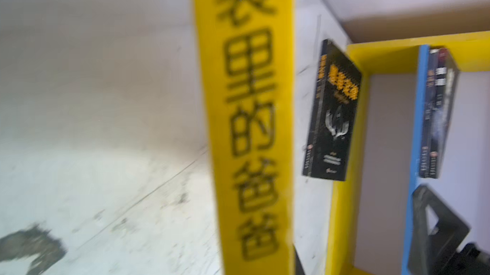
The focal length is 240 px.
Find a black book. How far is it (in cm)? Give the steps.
Location: (430, 91)
Opposite edges: (422, 177), (433, 49)
Span in the image = sqrt((433 - 422)**2 + (177 - 49)**2) = 128 px
True span ~ 20.4 cm
Depth = focal length * true span / span in the image = 240 * 20.4 / 128 = 38.2 cm
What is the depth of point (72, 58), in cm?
12.6
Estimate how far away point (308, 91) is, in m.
0.358
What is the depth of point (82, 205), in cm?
13.5
